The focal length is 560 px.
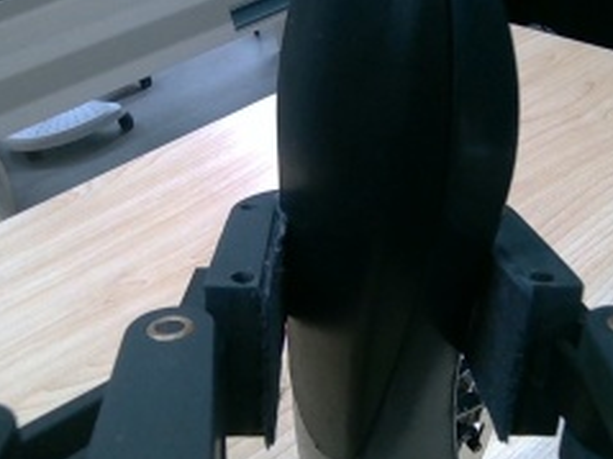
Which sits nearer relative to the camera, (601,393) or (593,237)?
(601,393)

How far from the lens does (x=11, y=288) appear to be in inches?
17.59

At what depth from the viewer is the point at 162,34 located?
4.975ft

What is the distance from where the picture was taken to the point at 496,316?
8.2cm

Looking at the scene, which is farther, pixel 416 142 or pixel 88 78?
pixel 88 78

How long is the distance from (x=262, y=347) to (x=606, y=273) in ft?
1.040

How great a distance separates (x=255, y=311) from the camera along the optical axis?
2.98 inches

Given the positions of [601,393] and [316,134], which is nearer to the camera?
[601,393]

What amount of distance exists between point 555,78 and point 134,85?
200.7cm

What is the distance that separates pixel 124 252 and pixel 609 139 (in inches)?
15.50

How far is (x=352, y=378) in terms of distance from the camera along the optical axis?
3.41 inches

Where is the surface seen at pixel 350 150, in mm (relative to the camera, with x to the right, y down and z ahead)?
(6, -11, 78)

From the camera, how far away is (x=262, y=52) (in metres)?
2.251

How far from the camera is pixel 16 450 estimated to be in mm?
59

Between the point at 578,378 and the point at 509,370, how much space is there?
0.011 metres

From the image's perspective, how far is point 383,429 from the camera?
88mm

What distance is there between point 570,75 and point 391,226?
1.691 feet

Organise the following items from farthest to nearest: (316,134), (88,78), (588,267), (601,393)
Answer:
1. (88,78)
2. (588,267)
3. (316,134)
4. (601,393)

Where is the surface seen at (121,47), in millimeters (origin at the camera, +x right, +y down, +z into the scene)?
(-496, -490, 1475)

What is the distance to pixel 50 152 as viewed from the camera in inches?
76.63

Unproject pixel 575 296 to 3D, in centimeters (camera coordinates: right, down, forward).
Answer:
(3.6, 0.9, 7.4)

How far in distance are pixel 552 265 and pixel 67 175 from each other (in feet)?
6.279

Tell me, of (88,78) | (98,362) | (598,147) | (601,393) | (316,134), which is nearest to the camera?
(601,393)
